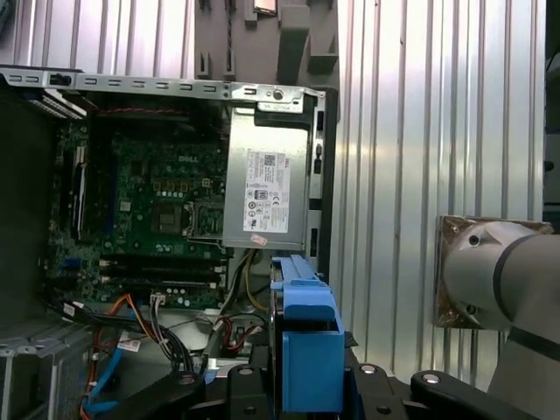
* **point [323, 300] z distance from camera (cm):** 12
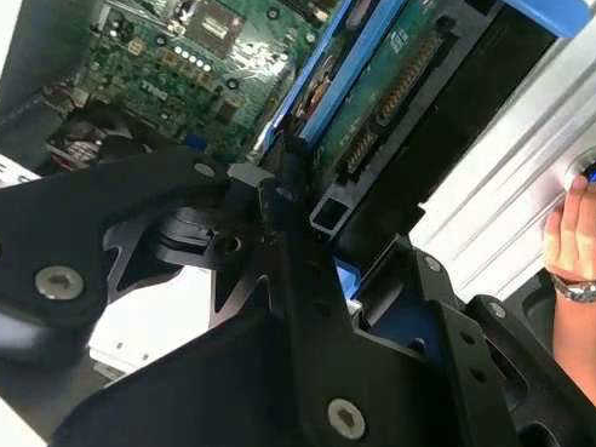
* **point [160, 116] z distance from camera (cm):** 47
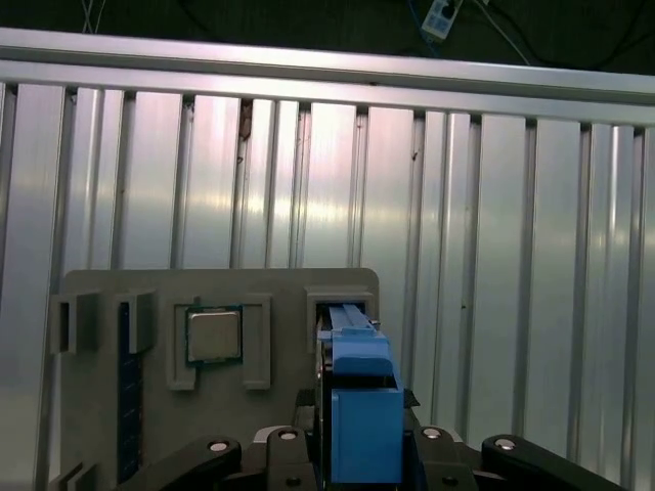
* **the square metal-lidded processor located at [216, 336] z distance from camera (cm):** 26
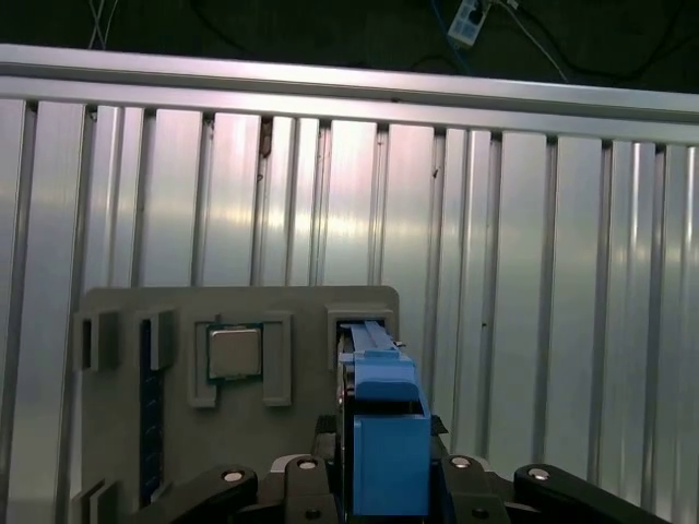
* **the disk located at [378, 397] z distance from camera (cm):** 12
